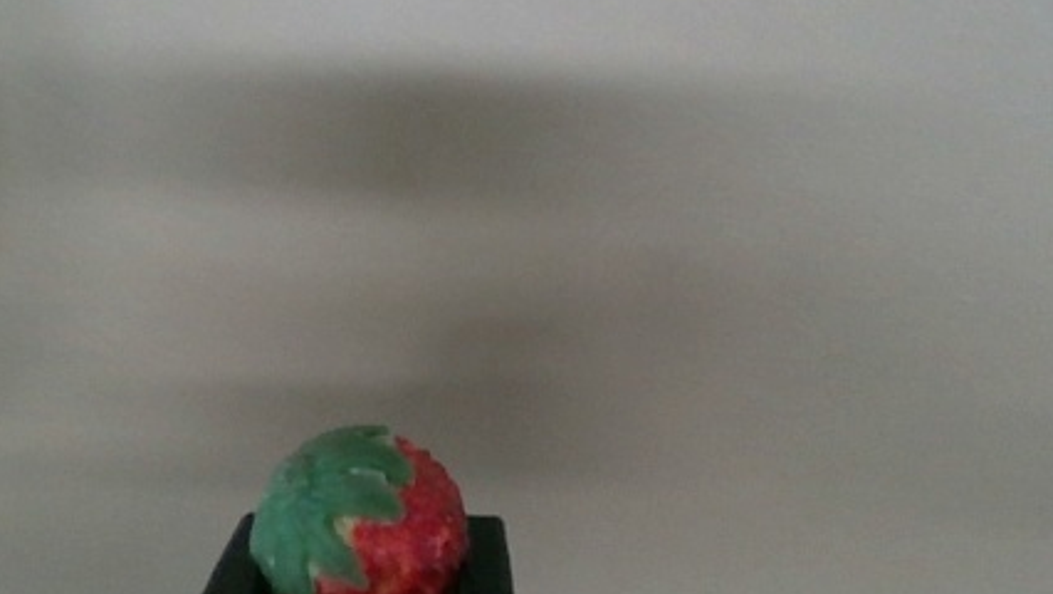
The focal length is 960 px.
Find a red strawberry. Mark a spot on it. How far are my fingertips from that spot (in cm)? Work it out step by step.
Where the fingertips would meet: pixel (367, 571), depth ≈ 16.4 cm
Red strawberry: pixel (362, 530), depth ≈ 13.1 cm
Forward = object depth − fingertip depth = 13.1 − 16.4 = -3.3 cm
Right of the fingertips ≈ 0.1 cm
Down from the fingertips ≈ -1.8 cm
Total distance = √(forward² + right² + down²) = √((-3.3)² + 0.1² + (-1.8)²) = 3.8 cm
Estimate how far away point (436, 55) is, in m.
0.230
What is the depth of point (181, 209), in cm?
23.9
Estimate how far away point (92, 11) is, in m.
0.226
